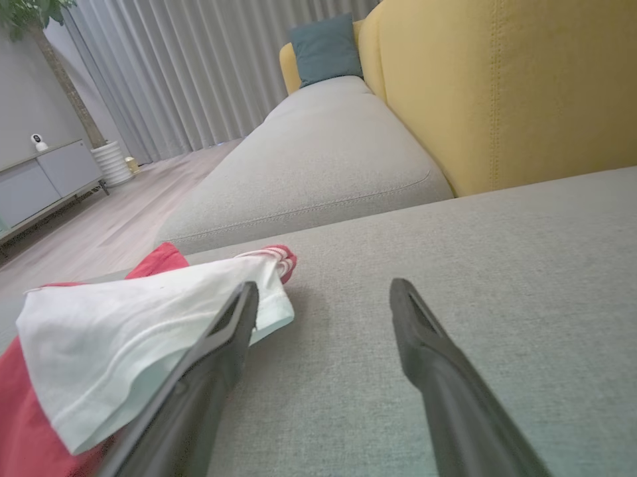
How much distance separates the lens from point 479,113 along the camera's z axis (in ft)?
1.457

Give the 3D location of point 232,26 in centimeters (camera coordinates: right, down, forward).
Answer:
(-80.9, -199.7, 320.2)

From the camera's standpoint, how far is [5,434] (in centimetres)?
14.1

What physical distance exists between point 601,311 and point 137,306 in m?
0.241

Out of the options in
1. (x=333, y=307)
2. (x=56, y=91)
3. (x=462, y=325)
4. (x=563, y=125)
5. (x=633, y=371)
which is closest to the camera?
(x=633, y=371)

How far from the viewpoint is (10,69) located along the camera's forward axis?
2.576 m

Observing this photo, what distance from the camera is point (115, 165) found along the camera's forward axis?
10.144ft

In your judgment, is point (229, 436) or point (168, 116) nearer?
point (229, 436)

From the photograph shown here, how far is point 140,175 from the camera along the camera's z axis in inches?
127.79

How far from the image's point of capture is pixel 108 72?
3.393 meters

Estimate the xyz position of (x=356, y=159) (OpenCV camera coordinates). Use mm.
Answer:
(69, -143, 605)

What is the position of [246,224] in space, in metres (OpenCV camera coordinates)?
(-0.122, -0.022, 0.560)

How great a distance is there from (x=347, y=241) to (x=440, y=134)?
1.281ft

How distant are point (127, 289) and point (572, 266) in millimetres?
265

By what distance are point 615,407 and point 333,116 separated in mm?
960

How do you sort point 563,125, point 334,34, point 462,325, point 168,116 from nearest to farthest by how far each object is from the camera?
1. point 462,325
2. point 563,125
3. point 334,34
4. point 168,116

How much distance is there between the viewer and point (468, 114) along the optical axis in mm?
469

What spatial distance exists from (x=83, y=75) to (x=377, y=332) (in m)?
4.237

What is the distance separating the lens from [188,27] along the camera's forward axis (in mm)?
3209

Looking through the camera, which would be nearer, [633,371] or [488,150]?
[633,371]

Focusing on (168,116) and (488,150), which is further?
(168,116)

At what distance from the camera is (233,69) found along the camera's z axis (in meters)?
3.366

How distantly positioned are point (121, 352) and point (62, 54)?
4.122 meters
